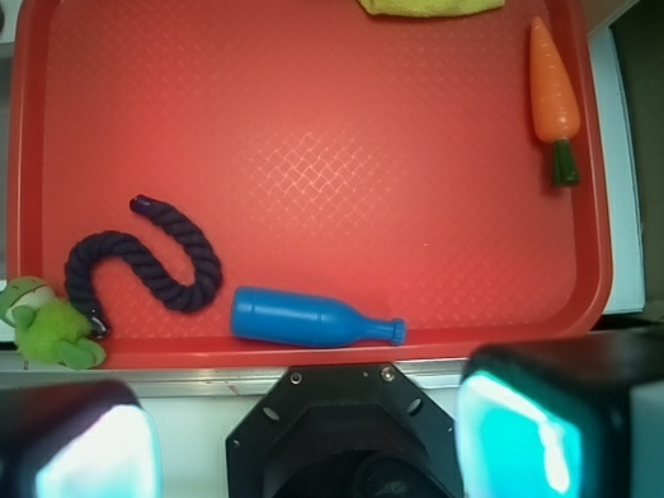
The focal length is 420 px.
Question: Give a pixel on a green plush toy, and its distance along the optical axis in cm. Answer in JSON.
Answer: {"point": [47, 324], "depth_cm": 21.9}

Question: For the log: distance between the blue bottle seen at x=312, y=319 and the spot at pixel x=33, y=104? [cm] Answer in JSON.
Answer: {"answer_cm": 22.8}

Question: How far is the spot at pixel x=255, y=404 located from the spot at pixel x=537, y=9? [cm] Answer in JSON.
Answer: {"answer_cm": 33.1}

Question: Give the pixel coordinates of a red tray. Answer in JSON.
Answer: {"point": [307, 114]}

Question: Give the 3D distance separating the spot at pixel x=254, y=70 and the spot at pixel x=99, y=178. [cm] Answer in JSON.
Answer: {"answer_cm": 12.3}

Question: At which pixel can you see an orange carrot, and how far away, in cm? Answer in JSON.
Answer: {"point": [554, 93], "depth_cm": 27.1}

